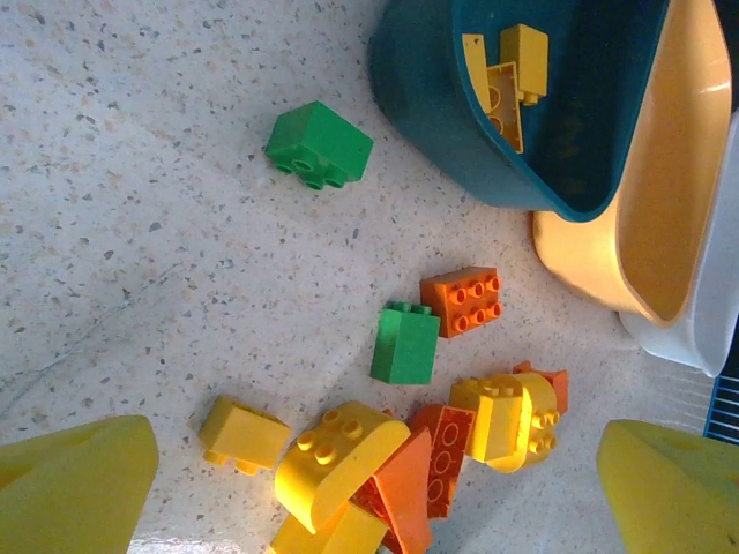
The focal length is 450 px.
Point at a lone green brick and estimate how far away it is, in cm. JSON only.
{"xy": [318, 144], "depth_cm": 17.5}
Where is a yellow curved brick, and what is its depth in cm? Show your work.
Location: (341, 456)
Endpoints: (286, 509), (377, 411)
Size in the image = √((377 - 286)² + (509 - 411)²) = 134 px
Physical size ≈ 5.9 cm
Distance from the camera = focal length × physical size / size in the image = 450 × 5.9 / 134 = 19.8 cm
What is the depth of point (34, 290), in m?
0.147
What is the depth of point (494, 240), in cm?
30.2
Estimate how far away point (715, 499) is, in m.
0.063
